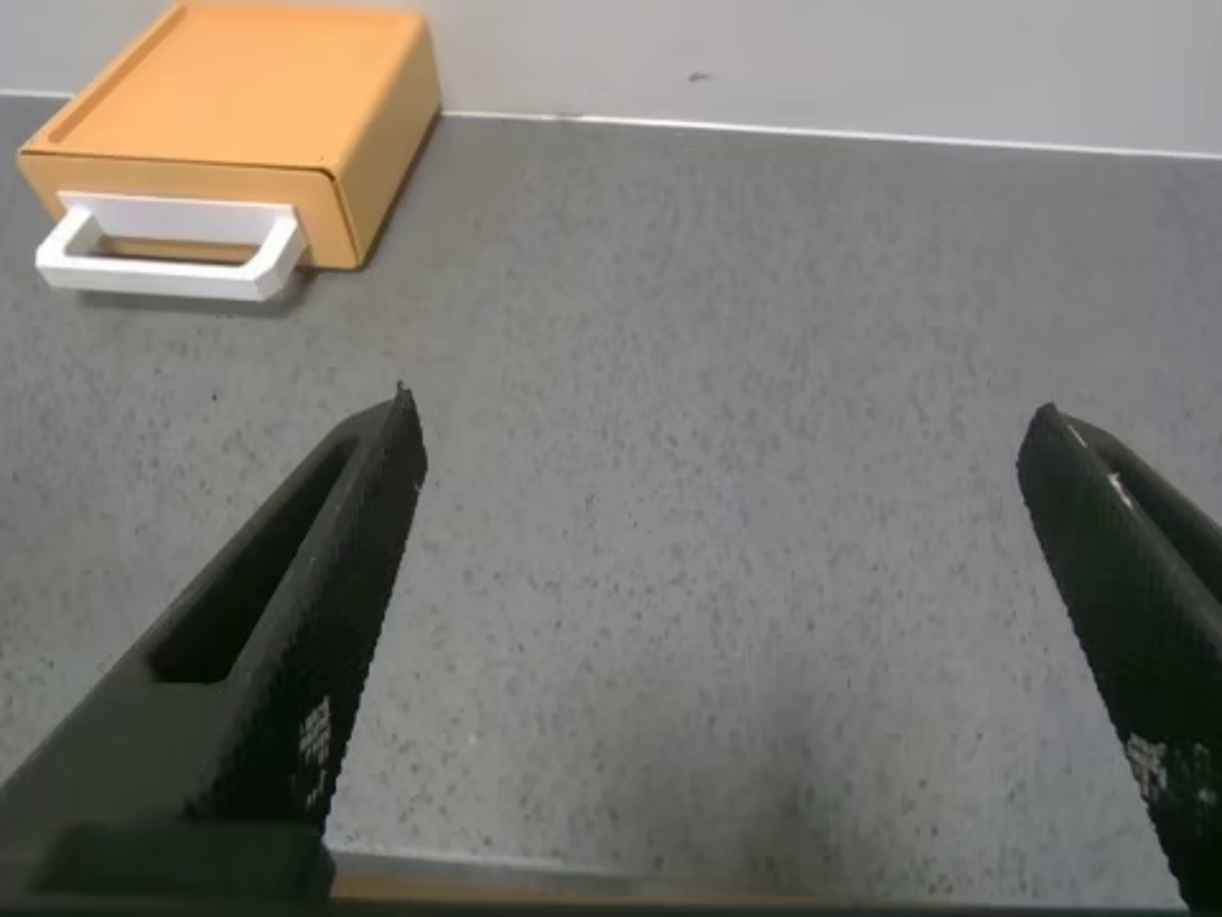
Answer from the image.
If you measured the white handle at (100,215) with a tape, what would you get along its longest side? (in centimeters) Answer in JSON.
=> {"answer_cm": 15.3}
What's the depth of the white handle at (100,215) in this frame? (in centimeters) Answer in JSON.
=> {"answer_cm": 51.3}
